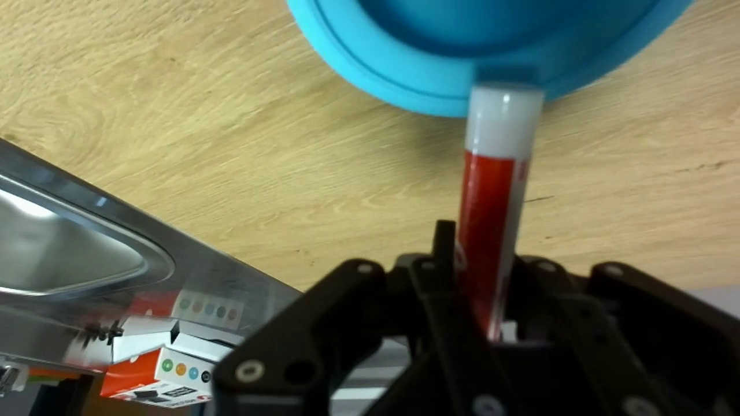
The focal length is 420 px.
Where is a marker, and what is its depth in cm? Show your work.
Location: (489, 208)
Edge pixels: (461, 205), (519, 216)
Size in the image = sqrt((519 - 461)^2 + (216 - 205)^2) = 59 px
Physical size ≈ 1.7 cm
Depth = focal length * physical size / size in the image = 420 * 1.7 / 59 = 12.1 cm
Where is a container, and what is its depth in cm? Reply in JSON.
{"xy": [399, 75], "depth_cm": 13.0}
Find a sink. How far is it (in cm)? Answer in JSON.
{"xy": [64, 243], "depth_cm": 41.6}
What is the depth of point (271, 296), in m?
0.53
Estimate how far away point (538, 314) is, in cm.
11.4
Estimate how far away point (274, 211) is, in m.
0.34
